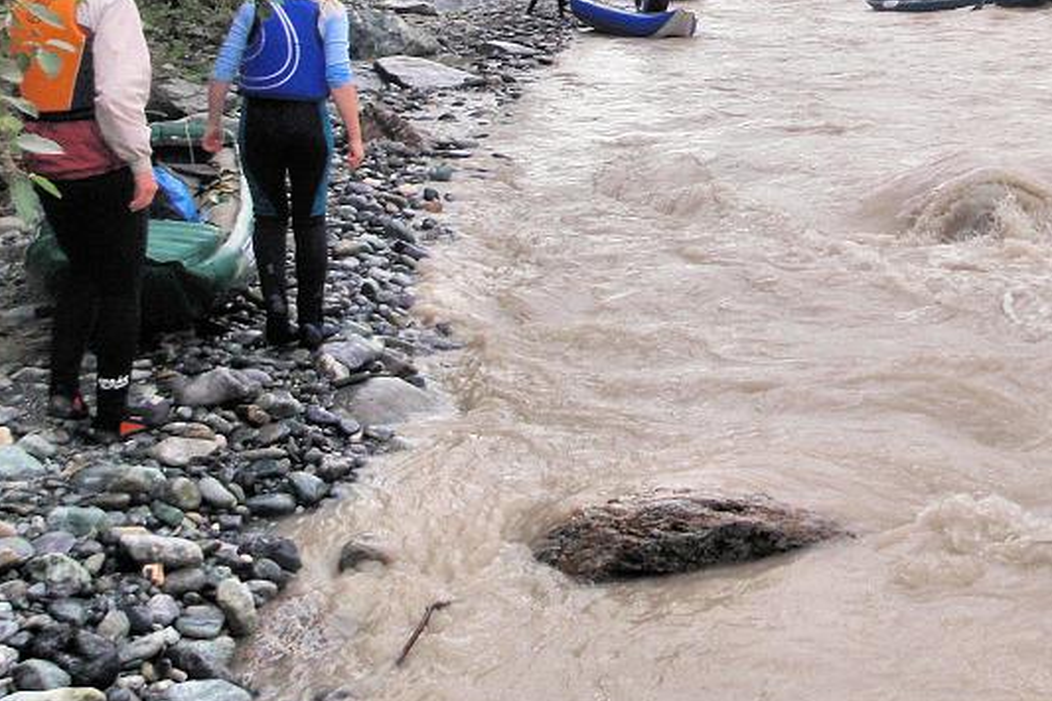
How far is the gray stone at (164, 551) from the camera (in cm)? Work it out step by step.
Endpoints: (116, 541), (203, 560)
True size ≈ 29.7 cm
Size in pixels = √((203 − 116)² + (560 − 541)²) = 89 px
Focal length ≈ 1110 px
Distance = focal length × true size ÷ size in pixels = 1110 × 29.7 ÷ 89 = 370.4 cm
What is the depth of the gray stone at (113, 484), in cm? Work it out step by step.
Endpoints: (73, 477), (164, 483)
True size ≈ 33.0 cm
Size in pixels = √((164 − 73)² + (483 − 477)²) = 91 px
Distance = focal length × true size ÷ size in pixels = 1110 × 33.0 ÷ 91 = 402.5 cm
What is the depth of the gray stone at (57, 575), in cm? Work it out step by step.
Endpoints: (31, 575), (91, 575)
True size ≈ 18.6 cm
Size in pixels = 91 − 31 = 60 px
Distance = focal length × true size ÷ size in pixels = 1110 × 18.6 ÷ 60 = 344.1 cm
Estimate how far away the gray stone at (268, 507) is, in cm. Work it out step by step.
Endpoints: (247, 509), (296, 502)
True size ≈ 19.0 cm
Size in pixels = √((296 − 247)² + (509 − 502)²) = 49 px
Distance = focal length × true size ÷ size in pixels = 1110 × 19.0 ÷ 49 = 430.4 cm
